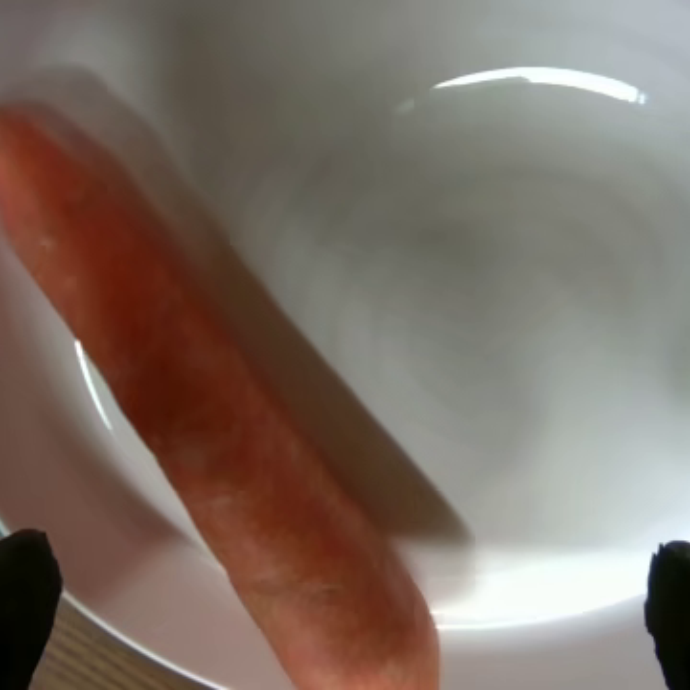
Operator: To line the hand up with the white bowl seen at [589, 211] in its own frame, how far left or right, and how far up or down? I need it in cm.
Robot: You'd move 4.1 cm right and 4.7 cm up.
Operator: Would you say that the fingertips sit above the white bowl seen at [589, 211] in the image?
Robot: No.
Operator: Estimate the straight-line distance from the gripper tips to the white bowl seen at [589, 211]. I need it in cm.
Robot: Distance is 7.1 cm.
